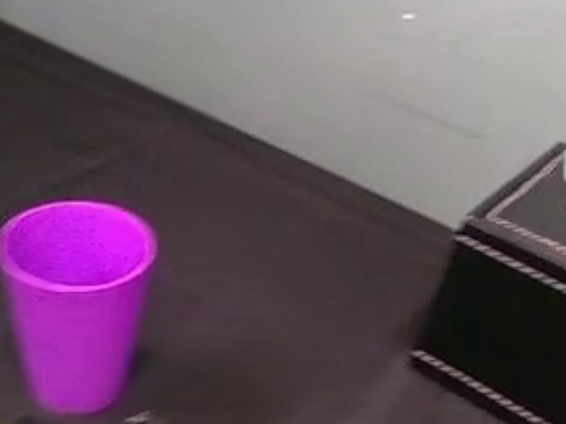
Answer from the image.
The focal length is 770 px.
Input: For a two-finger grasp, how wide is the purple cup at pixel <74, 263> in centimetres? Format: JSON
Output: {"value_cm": 5.6}
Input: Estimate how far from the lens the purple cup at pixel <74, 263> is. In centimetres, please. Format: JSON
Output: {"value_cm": 36.1}
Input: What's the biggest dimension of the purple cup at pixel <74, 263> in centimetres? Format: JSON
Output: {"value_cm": 9.6}
